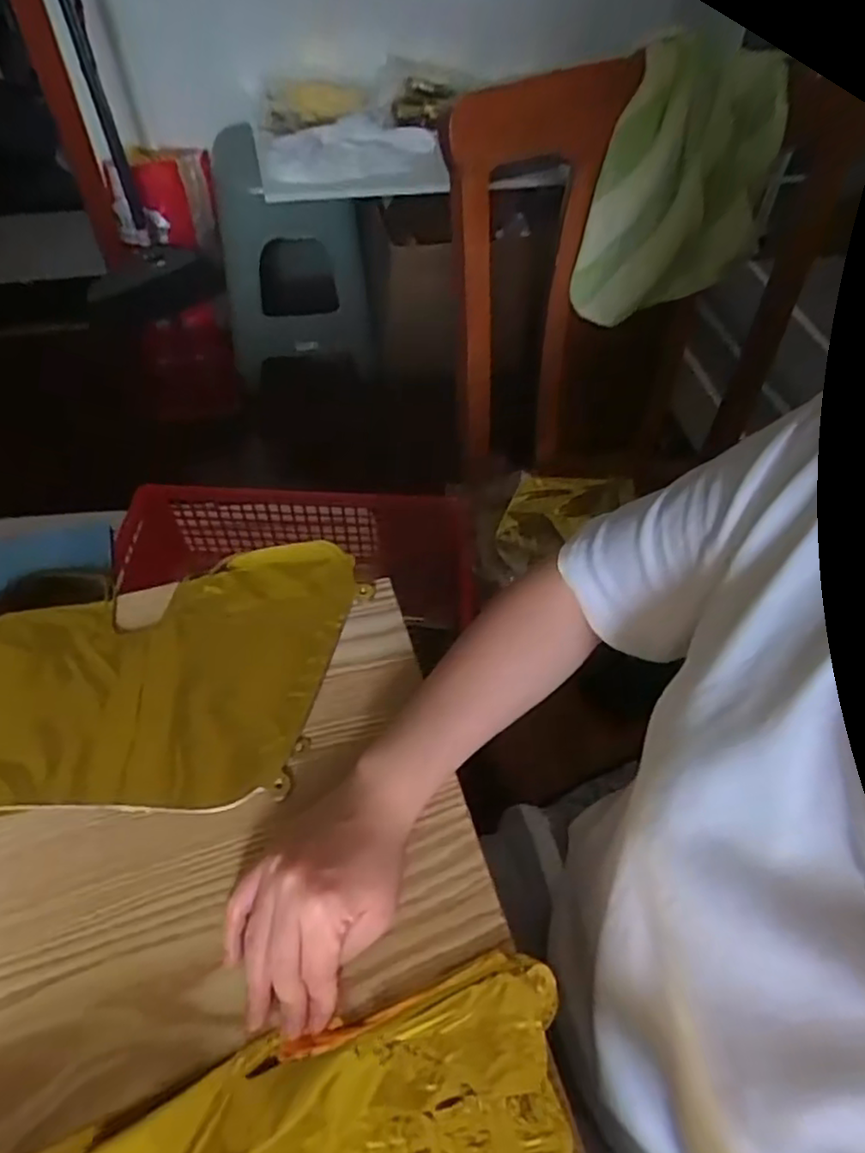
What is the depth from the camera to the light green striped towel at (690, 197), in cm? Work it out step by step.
Edge pixels: (705, 37), (611, 328)
Real size parallel to the image plane ≈ 33.2 cm
Size in pixels = √((705 − 611)² + (328 − 37)²) = 306 px
Focal length ≈ 690 px
Distance = focal length × real size / size in pixels = 690 × 33.2 / 306 = 74.9 cm
